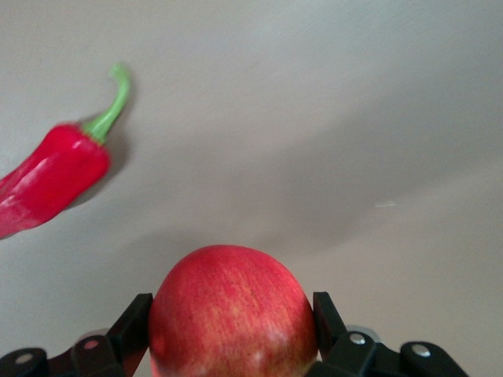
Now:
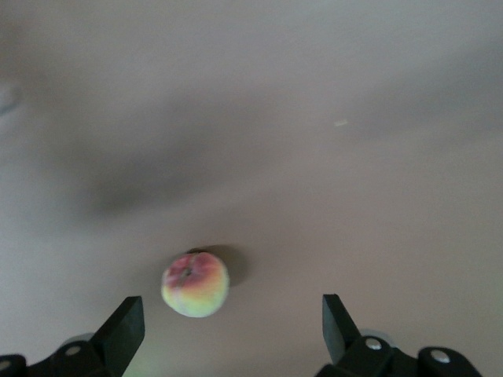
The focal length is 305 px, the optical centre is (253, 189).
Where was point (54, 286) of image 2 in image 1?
out of view
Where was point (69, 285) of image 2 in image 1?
out of view
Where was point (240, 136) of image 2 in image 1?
[262, 232]
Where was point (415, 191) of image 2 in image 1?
[469, 275]
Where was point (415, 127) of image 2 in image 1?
[468, 205]
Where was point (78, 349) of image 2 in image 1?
on the gripper
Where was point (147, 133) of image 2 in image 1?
[135, 237]
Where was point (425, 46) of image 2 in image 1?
[477, 116]
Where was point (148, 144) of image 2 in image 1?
[137, 253]
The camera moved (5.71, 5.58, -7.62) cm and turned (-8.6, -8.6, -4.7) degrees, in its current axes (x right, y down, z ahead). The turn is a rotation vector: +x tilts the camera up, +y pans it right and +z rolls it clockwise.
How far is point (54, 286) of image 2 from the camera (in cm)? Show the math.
In image 1: out of view, so can't triangulate
Depth by eye ≈ 44.0 cm
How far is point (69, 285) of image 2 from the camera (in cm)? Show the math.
In image 1: out of view, so can't triangulate
Depth by eye ≈ 43.8 cm
